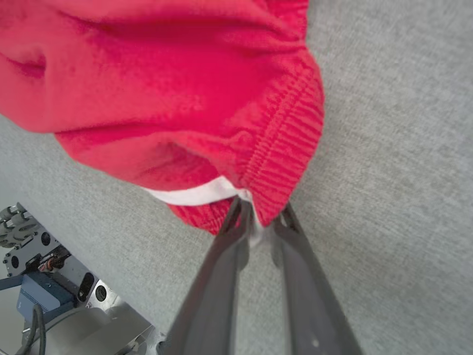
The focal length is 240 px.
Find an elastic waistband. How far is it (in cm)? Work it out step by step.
Position in the image: (289, 138)
Edges: (265, 130), (315, 149)
Apparent span = sqrt((315 - 265)**2 + (149 - 130)**2) = 53 px
Real span ~ 2.1 cm
Depth = focal length * real span / apparent span = 240 * 2.1 / 53 = 9.5 cm
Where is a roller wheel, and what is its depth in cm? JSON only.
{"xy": [14, 228], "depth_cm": 35.5}
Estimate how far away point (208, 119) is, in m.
0.11
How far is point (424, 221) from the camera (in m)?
0.09
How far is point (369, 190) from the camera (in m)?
0.10
